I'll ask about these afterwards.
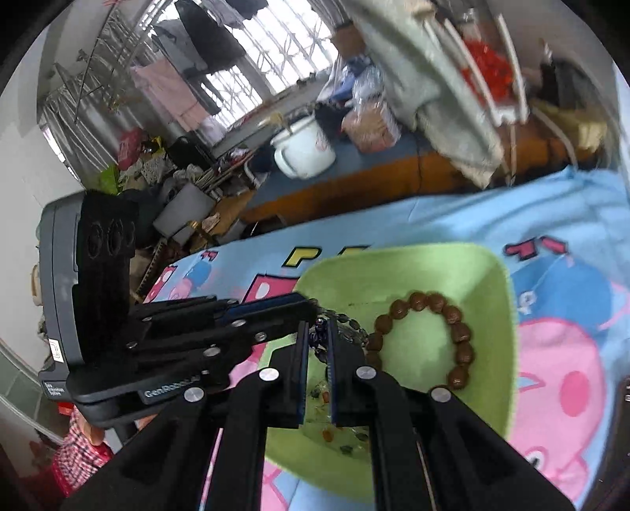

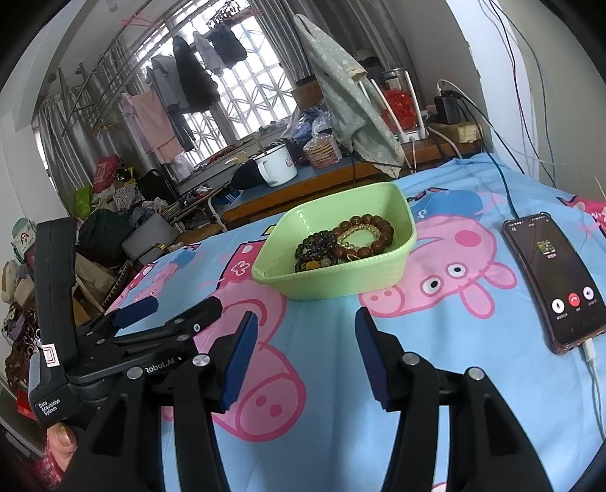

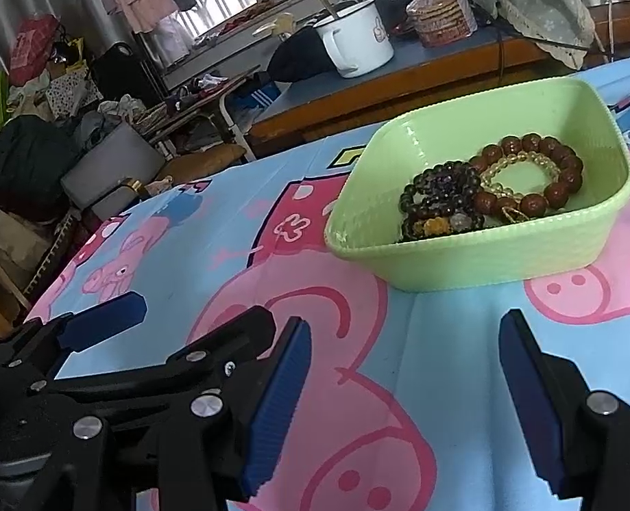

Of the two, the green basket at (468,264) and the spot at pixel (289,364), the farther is the green basket at (468,264).
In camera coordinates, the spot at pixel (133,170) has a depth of 1.818 m.
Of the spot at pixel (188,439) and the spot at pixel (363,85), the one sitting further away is the spot at pixel (363,85).
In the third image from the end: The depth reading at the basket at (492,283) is 0.133 m.
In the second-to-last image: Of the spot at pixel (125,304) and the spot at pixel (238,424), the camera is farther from the spot at pixel (125,304).
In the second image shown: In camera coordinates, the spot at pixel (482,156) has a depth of 0.334 m.
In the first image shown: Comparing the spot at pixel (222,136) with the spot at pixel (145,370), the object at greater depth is the spot at pixel (222,136).
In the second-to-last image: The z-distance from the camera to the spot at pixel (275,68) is 1.495 m.
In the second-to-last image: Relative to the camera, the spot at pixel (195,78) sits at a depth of 1.088 m.
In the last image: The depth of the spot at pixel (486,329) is 0.200 m.
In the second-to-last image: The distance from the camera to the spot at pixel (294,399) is 0.164 m.
